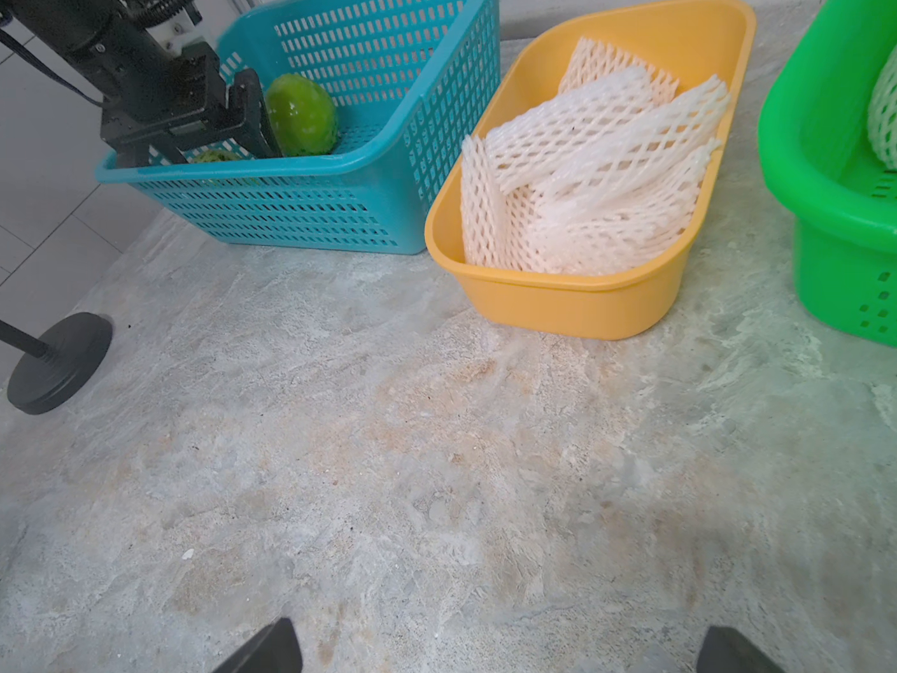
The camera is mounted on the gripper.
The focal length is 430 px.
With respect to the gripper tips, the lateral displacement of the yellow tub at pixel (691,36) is 13.9 cm to the right.
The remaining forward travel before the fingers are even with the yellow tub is 32.8 cm.
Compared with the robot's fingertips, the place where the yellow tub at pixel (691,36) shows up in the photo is higher.
